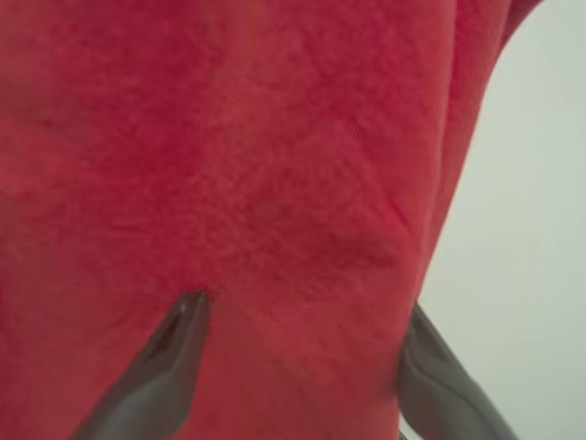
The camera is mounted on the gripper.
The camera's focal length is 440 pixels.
Q1. I want to know how far the spot at pixel (504, 286) is from the camera. Use inches. Digits only.
A1. 21

Q2. Where along the depth axis is the spot at pixel (527, 309), counting from the camera, in inches? Digits only.
A2. 21

Q3. Along the viewing direction, how far away is the spot at pixel (549, 289), in inches? Digits only.
A3. 20

Q4. Find the real distance, not the image one, between the spot at pixel (552, 66) and the spot at pixel (559, 256). Use inches. Digits only.
A4. 9

Q5. Please estimate how far the spot at pixel (514, 111) lies from the spot at pixel (527, 309). Use inches. Digits only.
A5. 10

Q6. If I'm looking through this camera, how far away is the spot at pixel (514, 111), in inches? Digits only.
A6. 22

Q7. Is the camera more than 31 in away from the spot at pixel (552, 66)? (yes/no)
A7. no

Q8. camera to the spot at pixel (505, 305) distance pls
Use inches. Digits only.
A8. 22

